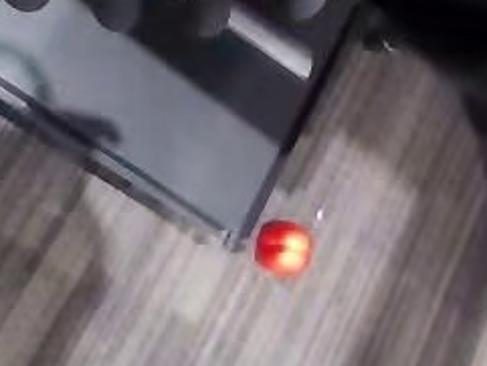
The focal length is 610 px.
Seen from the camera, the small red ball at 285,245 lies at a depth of 0.639 m.
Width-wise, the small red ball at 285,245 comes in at 0.064 m.
